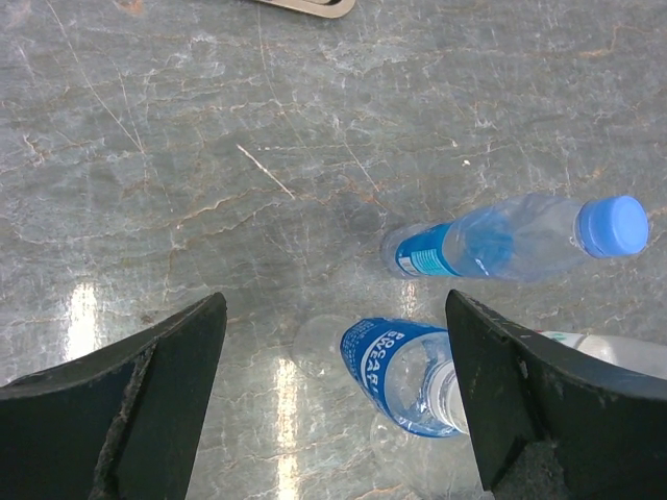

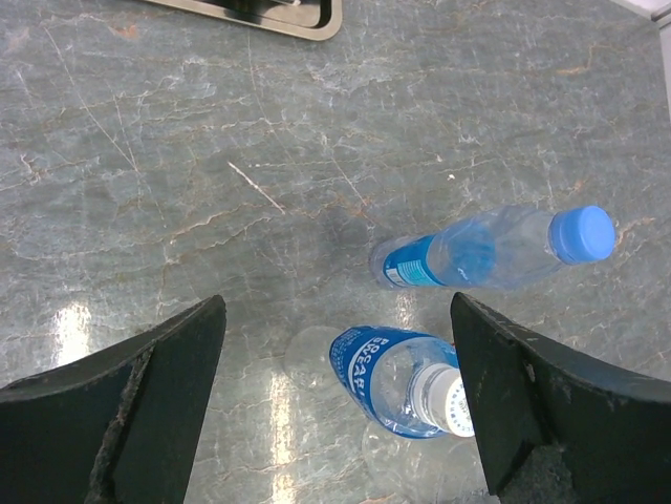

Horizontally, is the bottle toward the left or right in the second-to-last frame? right
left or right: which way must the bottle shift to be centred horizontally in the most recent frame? left
